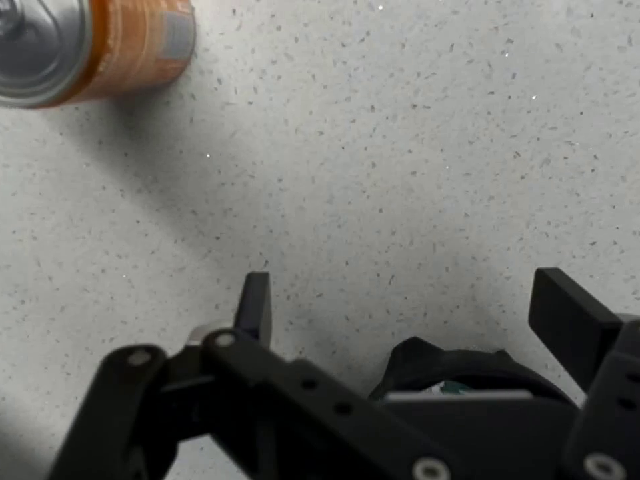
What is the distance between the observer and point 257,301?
0.452 feet

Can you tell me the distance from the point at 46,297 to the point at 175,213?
98mm

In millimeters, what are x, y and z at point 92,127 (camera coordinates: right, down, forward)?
(-118, -58, 248)

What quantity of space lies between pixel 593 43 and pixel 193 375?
0.227 m

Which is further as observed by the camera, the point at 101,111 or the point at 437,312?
the point at 437,312

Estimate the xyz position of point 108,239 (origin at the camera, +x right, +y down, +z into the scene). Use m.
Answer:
(-0.119, 0.000, 0.270)

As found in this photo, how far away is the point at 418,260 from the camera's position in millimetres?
267

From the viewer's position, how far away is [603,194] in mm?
250

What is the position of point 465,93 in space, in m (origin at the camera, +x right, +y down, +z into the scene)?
(0.070, -0.071, 0.235)

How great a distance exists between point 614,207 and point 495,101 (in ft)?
0.278

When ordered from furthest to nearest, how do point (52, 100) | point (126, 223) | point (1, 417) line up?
point (1, 417) > point (126, 223) > point (52, 100)

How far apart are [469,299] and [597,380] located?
187mm

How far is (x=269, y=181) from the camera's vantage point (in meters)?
0.254

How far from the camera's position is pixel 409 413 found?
9.0 cm

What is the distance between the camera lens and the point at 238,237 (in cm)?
26.6

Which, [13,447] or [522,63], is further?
[13,447]

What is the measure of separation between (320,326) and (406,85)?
0.461ft

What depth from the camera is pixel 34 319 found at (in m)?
0.290

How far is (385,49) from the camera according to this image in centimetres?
22.9

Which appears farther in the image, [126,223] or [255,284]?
[126,223]

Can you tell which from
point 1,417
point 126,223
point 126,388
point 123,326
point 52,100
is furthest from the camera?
point 1,417

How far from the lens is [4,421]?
31.9 centimetres

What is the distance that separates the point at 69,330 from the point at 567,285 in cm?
27.2
